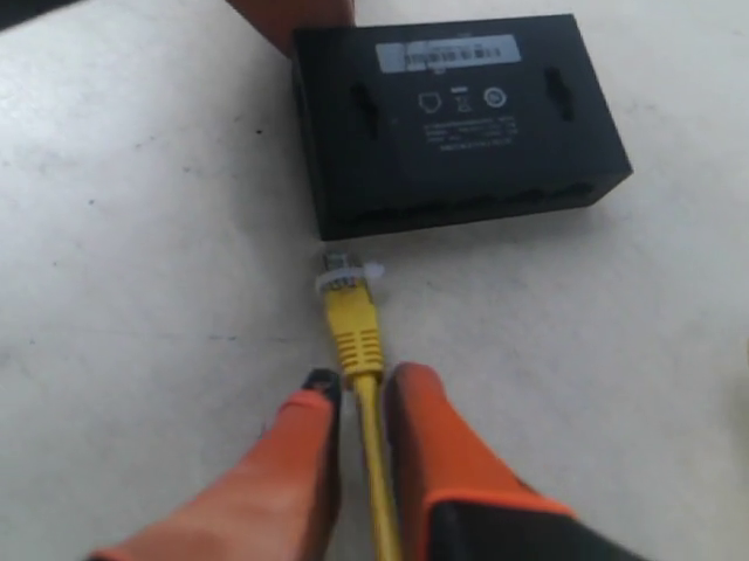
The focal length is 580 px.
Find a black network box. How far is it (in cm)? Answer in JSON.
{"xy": [466, 122], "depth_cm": 15.0}
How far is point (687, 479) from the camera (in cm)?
14.9
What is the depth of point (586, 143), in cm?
15.4
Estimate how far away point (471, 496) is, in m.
0.072
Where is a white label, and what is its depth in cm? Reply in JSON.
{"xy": [438, 55], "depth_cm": 15.6}
